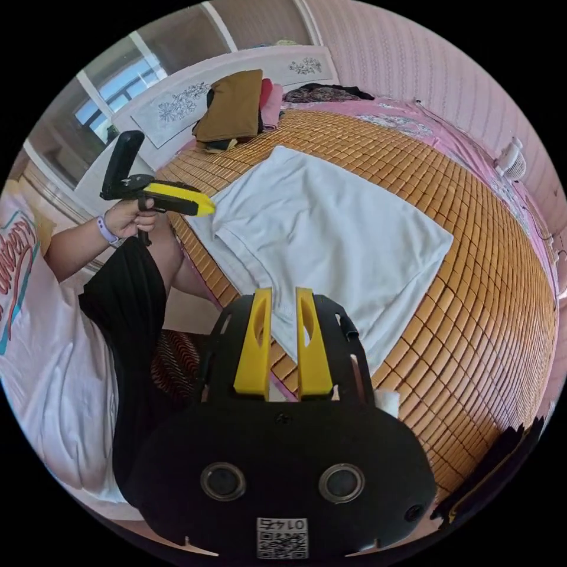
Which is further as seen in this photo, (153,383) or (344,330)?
(153,383)

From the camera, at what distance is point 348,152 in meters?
0.35

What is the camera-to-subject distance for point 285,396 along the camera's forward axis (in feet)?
0.67

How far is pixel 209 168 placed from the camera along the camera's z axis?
45.9cm

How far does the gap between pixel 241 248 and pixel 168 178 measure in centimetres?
69.5

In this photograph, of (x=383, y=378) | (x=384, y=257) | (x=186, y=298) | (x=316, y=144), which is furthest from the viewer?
(x=186, y=298)

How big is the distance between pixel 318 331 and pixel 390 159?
1.692 feet

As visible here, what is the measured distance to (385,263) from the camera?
0.749 feet

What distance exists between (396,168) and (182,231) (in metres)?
0.58

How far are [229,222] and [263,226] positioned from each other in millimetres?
85

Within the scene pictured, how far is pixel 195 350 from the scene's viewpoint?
45.0 centimetres

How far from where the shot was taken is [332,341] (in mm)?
77

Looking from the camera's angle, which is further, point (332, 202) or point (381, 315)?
point (332, 202)

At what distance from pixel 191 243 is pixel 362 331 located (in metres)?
0.39

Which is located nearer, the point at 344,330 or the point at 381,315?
the point at 344,330

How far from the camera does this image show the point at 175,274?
1.449ft

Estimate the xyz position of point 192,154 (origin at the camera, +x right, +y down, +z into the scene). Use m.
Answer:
(-0.457, -0.664, 0.587)

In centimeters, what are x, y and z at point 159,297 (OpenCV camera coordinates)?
(-31.1, 2.3, 34.4)

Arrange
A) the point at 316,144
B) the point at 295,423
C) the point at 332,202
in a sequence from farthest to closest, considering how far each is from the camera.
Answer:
the point at 316,144 → the point at 332,202 → the point at 295,423

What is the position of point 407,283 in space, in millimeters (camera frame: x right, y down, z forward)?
(185, -8, 210)

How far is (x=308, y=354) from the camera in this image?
0.234ft

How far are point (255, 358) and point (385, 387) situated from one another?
213 mm

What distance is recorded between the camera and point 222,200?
0.36 meters
